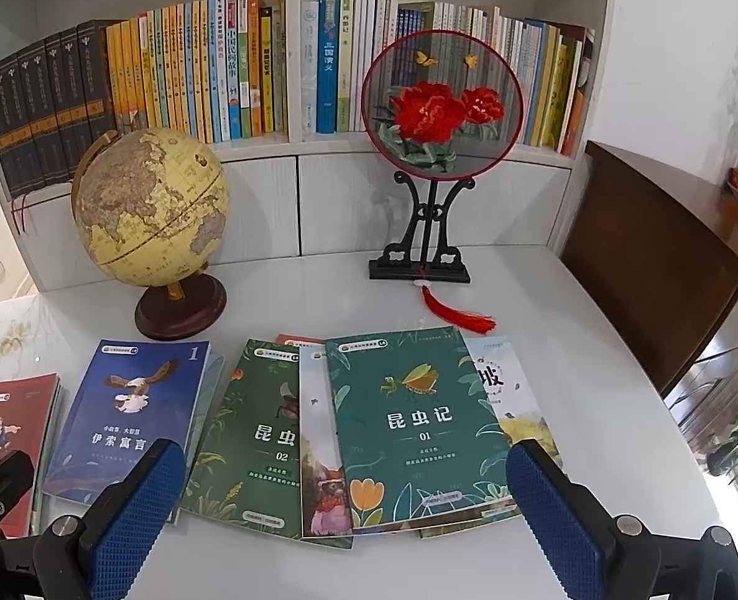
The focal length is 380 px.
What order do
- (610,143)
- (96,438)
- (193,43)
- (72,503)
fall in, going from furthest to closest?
1. (610,143)
2. (193,43)
3. (96,438)
4. (72,503)

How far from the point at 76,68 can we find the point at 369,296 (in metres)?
0.55

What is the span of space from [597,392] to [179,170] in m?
0.57

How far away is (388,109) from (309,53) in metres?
0.15

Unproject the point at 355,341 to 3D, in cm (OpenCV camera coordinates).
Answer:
(-1.6, 4.9, 44.6)

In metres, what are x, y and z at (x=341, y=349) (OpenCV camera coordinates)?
(-0.031, 0.057, 0.438)

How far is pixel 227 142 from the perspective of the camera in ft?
1.66

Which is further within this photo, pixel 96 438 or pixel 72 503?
pixel 96 438

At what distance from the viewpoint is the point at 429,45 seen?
1.245ft

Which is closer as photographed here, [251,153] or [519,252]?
[251,153]

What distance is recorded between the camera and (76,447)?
30.2 centimetres

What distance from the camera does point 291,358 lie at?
43.6 centimetres

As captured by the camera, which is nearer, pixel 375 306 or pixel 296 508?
pixel 296 508

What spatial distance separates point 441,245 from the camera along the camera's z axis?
0.56m

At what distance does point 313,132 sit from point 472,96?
0.788ft

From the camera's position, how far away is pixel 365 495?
0.31 metres

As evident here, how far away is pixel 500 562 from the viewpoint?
275 mm

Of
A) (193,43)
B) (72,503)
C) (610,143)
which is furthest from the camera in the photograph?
(610,143)

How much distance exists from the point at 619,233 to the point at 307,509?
0.62 m

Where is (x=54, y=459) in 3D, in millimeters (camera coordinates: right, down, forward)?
(-343, 168, 285)

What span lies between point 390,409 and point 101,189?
375 millimetres

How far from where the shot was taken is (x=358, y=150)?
525 mm

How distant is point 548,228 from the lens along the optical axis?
68.9cm
